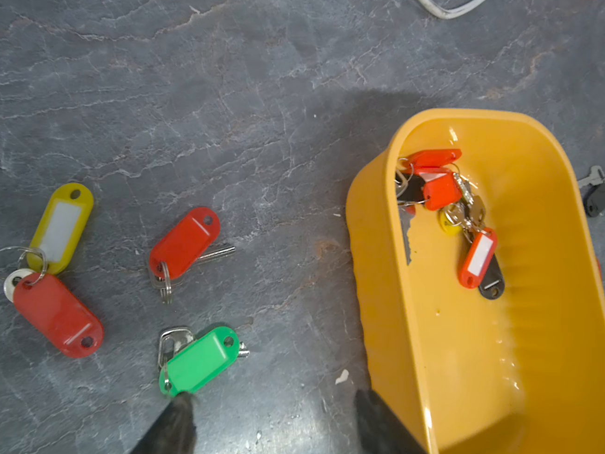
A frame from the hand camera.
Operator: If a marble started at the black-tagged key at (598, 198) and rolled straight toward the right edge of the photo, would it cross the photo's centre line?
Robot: No
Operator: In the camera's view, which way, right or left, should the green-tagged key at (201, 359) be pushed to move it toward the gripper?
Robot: Right
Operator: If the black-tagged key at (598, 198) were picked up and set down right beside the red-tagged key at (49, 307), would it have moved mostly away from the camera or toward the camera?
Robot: Toward the camera
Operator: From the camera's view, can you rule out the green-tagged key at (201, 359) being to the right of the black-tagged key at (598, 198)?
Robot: Yes
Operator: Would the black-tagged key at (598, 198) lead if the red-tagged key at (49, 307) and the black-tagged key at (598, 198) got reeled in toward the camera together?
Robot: No
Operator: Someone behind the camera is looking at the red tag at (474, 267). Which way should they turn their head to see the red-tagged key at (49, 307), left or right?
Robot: Left
